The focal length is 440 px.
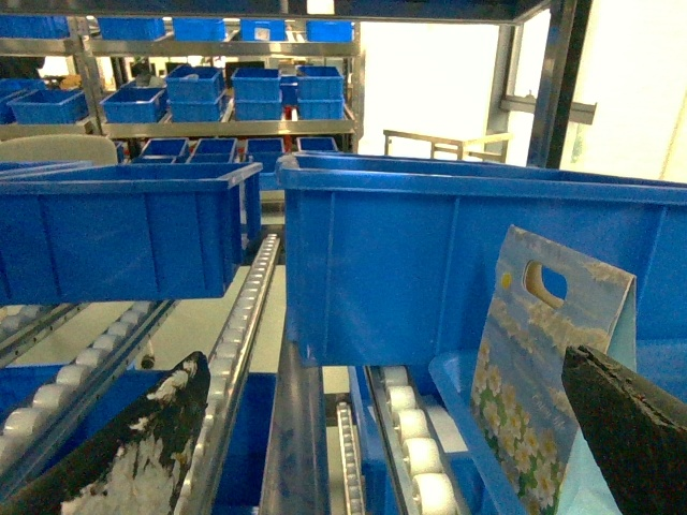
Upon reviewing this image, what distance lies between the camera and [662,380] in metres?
0.40

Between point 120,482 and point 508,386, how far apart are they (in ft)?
0.85

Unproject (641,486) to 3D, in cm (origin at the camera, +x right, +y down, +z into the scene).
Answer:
(5.2, 4.0, 7.8)

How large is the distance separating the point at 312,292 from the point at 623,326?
228 mm

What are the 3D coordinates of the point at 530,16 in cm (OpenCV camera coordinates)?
(33.9, -48.5, 83.5)

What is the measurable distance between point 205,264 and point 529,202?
1.430 feet

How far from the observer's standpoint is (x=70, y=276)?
0.58 meters

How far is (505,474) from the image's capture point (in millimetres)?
252

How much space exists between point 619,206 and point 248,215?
0.68m

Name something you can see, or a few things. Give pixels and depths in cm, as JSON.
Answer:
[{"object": "conveyor rollers", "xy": [413, 452], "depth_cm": 31.8}]

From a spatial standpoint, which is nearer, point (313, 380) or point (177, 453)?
point (177, 453)

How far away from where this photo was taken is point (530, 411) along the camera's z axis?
0.26 m

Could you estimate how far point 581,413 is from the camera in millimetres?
95

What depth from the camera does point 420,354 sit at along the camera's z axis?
39.6cm

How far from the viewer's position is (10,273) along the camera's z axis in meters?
0.57

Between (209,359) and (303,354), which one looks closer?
(303,354)

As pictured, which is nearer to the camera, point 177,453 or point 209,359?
point 177,453

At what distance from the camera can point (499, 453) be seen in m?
0.29
